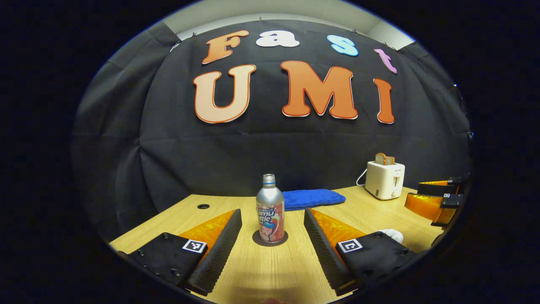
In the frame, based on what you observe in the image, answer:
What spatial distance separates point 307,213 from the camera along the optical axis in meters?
0.129

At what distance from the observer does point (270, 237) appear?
231 mm

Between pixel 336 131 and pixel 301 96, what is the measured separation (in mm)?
223

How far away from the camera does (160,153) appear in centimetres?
47.0

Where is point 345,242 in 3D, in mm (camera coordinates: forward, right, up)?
(62, 51, -68)

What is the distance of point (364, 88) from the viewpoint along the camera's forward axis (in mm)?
473

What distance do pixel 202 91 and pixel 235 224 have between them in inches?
22.10

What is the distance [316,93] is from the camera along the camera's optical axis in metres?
0.477

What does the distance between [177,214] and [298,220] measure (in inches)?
15.53

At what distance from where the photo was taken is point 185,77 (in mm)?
438

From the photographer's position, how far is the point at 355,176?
1.908 ft

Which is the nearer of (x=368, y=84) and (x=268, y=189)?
(x=268, y=189)

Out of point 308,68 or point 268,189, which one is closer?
point 268,189

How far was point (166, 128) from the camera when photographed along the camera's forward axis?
462 millimetres

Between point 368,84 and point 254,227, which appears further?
point 368,84

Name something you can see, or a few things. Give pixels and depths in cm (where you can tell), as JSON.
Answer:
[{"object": "wooden table", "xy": [270, 270]}, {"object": "bottle", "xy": [270, 211], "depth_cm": 22.0}, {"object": "dark round coaster", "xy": [258, 240], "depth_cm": 24.7}]

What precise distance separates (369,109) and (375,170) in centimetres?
33.3

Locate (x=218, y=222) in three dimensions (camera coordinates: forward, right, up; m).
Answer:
(0.107, -0.049, -0.073)
